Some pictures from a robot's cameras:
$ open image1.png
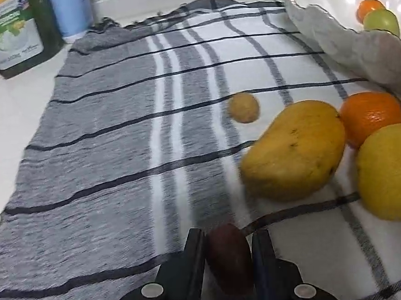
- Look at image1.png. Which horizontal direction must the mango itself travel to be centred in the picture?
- Left.
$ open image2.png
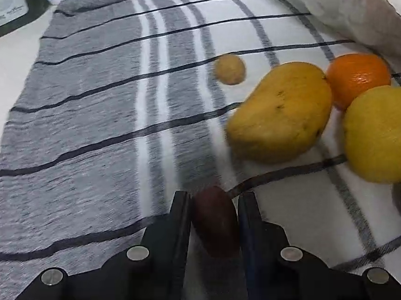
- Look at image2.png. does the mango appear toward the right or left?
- Right.
